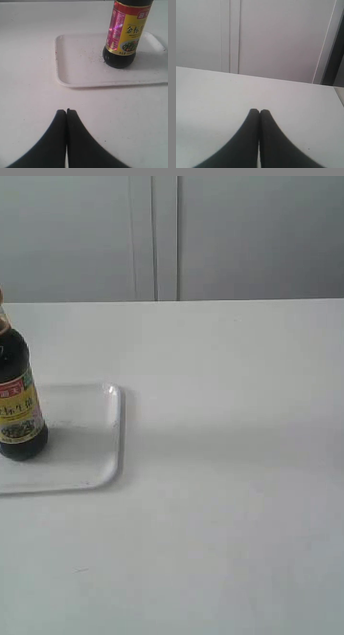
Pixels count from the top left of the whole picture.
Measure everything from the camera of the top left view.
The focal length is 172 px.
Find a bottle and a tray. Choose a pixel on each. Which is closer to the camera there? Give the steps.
Bottle: pixel (124, 34), depth ~ 31.0 cm
Tray: pixel (82, 70), depth ~ 36.4 cm
Depths: 31.0 < 36.4
Answer: bottle
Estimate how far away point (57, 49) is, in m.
0.42
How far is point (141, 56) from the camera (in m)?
0.40
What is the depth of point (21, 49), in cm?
42.5
